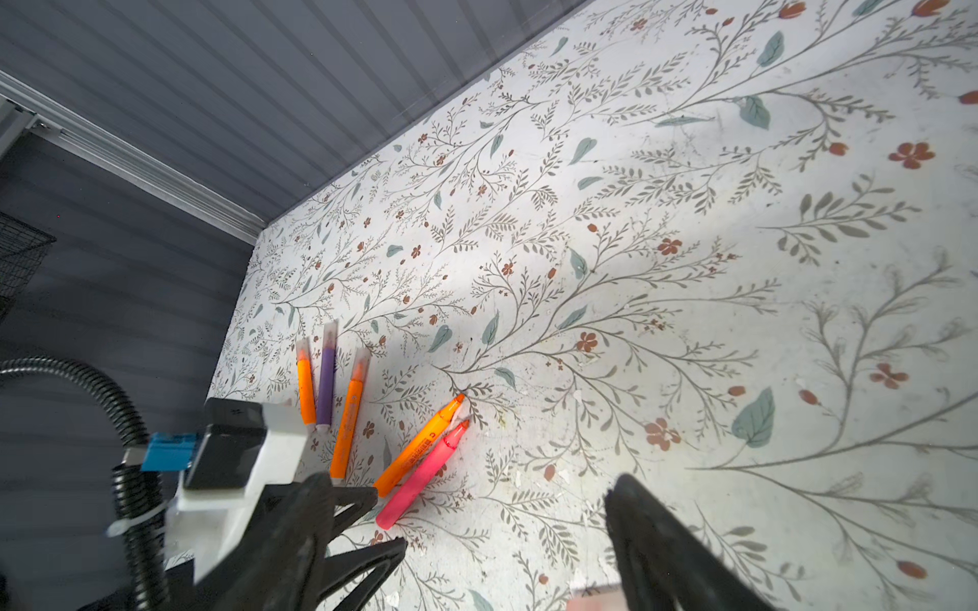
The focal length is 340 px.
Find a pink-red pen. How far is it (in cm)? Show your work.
Location: (402, 499)
Endpoints: (379, 527), (468, 420)
Apparent size = sqrt((468 - 379)**2 + (527 - 420)**2) = 139 px
Physical size ~ 11.7 cm
Distance from the camera = focal length * physical size / apparent size = 340 * 11.7 / 139 = 28.6 cm
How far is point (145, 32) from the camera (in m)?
0.482
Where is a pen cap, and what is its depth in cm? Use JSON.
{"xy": [300, 340], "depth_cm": 49.7}
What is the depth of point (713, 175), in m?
0.256
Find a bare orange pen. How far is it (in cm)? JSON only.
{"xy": [307, 401], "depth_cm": 42.8}
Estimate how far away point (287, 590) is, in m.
0.078
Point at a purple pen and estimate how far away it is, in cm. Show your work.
Location: (327, 372)
Endpoints: (322, 429), (329, 322)
Apparent size = sqrt((329 - 322)**2 + (429 - 322)**2) = 107 px
Physical size ~ 13.0 cm
Distance from the camera = focal length * physical size / apparent size = 340 * 13.0 / 107 = 41.3 cm
